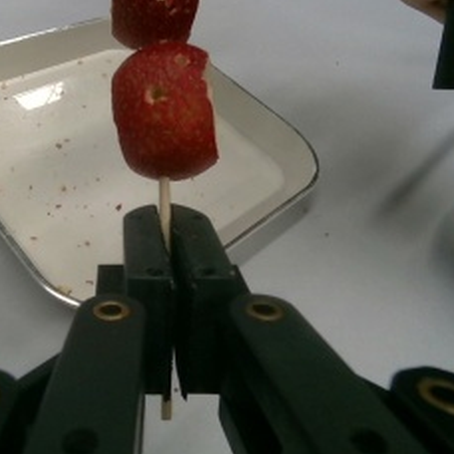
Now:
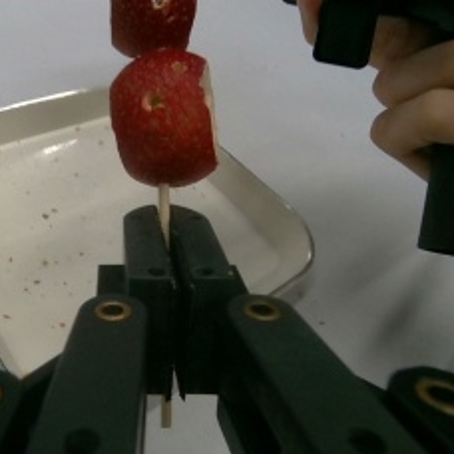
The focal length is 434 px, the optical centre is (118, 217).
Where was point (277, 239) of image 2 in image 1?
[282, 161]
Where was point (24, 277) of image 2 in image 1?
[46, 202]
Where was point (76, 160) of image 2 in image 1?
[82, 92]
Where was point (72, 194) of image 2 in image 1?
[82, 124]
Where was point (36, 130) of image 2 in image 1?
[40, 64]
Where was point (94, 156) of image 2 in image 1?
[99, 88]
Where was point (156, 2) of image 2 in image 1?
moved
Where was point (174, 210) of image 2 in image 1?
on the gripper
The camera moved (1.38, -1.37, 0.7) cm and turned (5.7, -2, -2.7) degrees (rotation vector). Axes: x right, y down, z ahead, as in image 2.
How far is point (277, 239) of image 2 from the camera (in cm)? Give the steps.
Match in image 1: (282, 161)
Lens distortion: small
With the camera's turn undone = (282, 161) rotated by (-5.7, 2, 2.7) degrees = (300, 212)
Shift in y = 212 - 239 = -27 px
Pixels from centre = 212 - 217 = -5 px
Depth = (focal length × move down - pixels from centre × move ahead) / shift = (434 × (-1.37) - (-5) × 0.7) / (-27) = (-594.58 - (-3.5)) / (-27) = -591.08 / (-27) = 21.9 cm
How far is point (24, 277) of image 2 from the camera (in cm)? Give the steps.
Match in image 1: (46, 202)
Lens distortion: small
With the camera's turn undone = (46, 202) rotated by (-5.7, 2, 2.7) degrees = (61, 242)
Shift in x = 61 - 24 = 37 px
Pixels from centre = 61 - 118 = -57 px
Depth = (focal length × move right - pixels from centre × move ahead) / shift = (434 × 1.38 - (-57) × 0.7) / 37 = (598.92 - (-39.9)) / 37 = 638.82 / 37 = 17.3 cm
